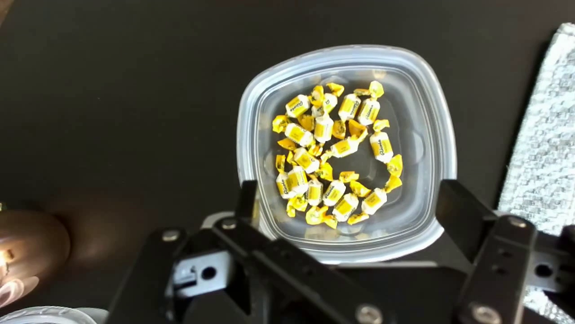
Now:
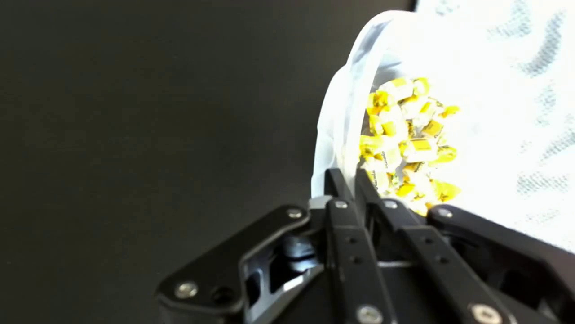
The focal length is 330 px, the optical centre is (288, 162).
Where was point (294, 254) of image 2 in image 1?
moved
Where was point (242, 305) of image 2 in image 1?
on the gripper
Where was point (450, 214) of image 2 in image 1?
on the gripper
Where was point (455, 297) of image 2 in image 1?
on the gripper
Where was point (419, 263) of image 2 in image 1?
on the gripper
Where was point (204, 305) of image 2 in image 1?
on the gripper
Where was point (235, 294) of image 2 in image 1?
on the gripper
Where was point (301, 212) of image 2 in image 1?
on the gripper
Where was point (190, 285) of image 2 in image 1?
on the gripper
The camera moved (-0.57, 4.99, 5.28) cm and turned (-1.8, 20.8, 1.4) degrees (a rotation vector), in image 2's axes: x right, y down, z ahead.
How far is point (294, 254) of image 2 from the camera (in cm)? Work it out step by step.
Match in image 1: it moved, so can't triangulate
Depth ≈ 12.2 cm
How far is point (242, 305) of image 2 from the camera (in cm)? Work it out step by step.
Match in image 1: it moves with the camera, so can't triangulate
Depth ≈ 8.8 cm
